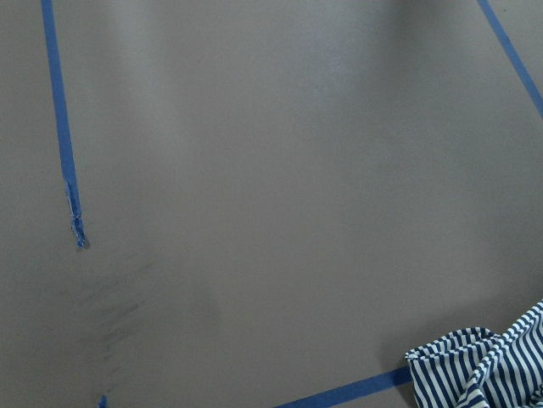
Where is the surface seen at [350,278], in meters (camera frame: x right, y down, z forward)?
(0.058, 0.053, 0.290)

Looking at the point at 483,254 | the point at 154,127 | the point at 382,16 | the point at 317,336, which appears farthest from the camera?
the point at 382,16

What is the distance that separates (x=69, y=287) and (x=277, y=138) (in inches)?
7.60

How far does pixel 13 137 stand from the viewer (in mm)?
319

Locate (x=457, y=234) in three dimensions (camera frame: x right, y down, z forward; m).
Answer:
(0.143, 0.021, 0.303)

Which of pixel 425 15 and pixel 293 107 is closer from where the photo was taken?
pixel 293 107

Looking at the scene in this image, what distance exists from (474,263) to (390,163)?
3.89 inches

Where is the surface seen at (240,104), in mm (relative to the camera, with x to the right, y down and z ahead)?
(-27, -86, 334)

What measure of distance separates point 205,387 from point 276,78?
25.0 cm

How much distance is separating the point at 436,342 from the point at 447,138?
0.537 ft

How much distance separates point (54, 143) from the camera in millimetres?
318

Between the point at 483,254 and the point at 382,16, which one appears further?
the point at 382,16

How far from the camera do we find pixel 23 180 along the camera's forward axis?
1.009 feet

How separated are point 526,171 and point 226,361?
0.915ft

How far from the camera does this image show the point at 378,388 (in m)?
0.267

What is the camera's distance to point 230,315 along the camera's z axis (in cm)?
28.0

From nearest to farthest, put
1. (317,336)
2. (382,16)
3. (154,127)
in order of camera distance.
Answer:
(317,336)
(154,127)
(382,16)

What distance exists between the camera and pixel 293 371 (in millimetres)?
270

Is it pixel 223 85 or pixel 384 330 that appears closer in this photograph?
pixel 384 330

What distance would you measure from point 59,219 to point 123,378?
0.126 metres

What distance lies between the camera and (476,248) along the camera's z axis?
300mm

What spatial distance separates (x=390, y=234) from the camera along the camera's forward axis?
302 mm

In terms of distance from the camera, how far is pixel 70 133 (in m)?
0.321
